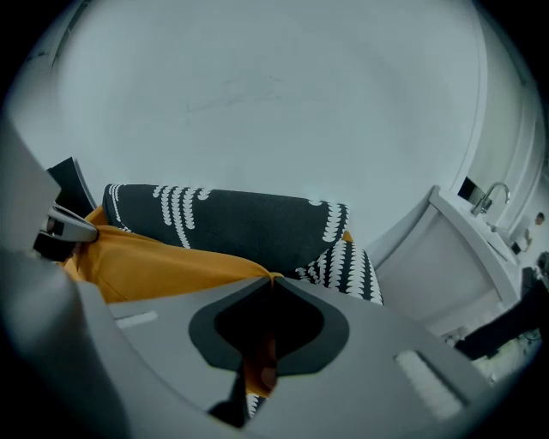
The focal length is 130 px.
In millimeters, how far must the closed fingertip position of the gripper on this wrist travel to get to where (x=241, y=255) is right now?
422

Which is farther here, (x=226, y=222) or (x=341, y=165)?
(x=226, y=222)

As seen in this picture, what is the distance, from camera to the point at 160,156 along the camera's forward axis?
0.40 meters

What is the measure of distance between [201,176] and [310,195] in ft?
1.32

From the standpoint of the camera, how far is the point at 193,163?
41.0cm

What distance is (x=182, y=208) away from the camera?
44.6cm

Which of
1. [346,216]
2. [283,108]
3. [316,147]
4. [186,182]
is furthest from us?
[186,182]

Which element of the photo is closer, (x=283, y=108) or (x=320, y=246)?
(x=283, y=108)

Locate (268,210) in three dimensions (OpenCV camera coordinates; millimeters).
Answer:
(-17, -22, 421)

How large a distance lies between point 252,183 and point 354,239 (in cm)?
48.4

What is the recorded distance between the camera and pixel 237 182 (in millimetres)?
434

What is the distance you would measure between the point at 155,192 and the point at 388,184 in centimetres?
92.0

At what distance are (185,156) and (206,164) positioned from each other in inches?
3.68

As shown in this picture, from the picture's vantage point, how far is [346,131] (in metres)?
0.29

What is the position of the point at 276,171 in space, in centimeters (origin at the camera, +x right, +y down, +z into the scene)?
(1.0, -14.5, 39.3)

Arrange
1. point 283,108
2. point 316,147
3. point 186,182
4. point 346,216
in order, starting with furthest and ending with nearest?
point 186,182 → point 346,216 → point 316,147 → point 283,108

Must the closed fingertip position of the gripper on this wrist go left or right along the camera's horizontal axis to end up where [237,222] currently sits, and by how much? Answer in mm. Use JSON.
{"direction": "left", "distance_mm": 119}

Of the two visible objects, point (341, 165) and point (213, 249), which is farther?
point (213, 249)

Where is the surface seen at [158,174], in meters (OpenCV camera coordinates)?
(-0.516, -0.192, 0.455)

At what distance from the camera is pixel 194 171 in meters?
0.43

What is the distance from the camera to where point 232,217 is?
43.7 cm

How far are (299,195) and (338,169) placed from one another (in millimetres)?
150

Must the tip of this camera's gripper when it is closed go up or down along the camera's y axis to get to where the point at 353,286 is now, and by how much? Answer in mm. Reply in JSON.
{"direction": "down", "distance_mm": 130}

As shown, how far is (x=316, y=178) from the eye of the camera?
0.39 m

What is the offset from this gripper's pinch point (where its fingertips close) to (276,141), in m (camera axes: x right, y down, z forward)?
(0.016, -0.271, 0.233)

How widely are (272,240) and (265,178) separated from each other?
211 millimetres

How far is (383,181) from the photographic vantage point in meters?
0.35
